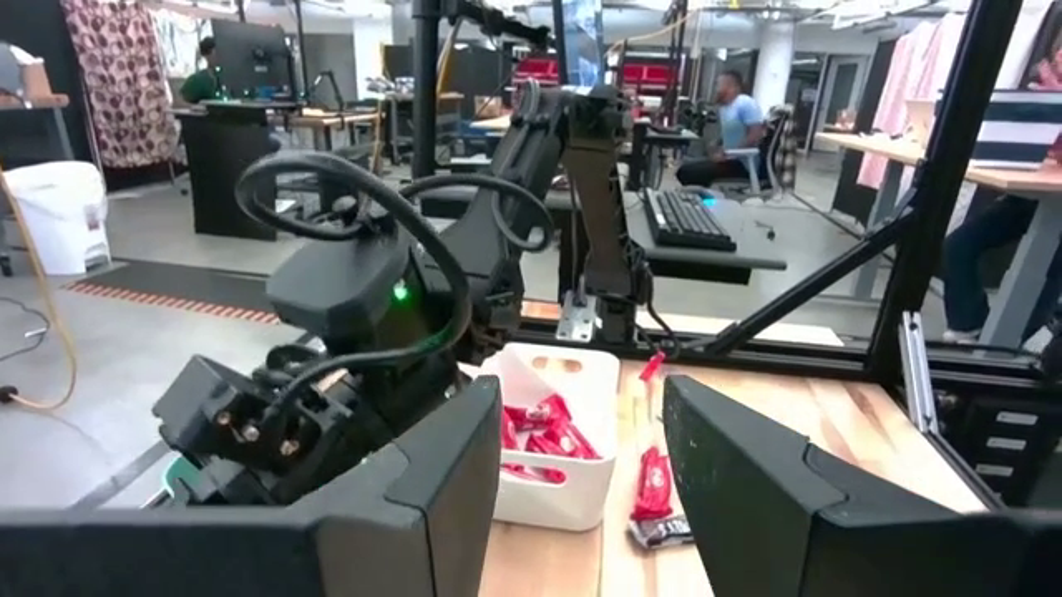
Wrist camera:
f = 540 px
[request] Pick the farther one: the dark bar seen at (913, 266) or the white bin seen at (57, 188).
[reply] white bin
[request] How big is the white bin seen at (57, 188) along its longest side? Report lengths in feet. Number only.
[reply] 2.0
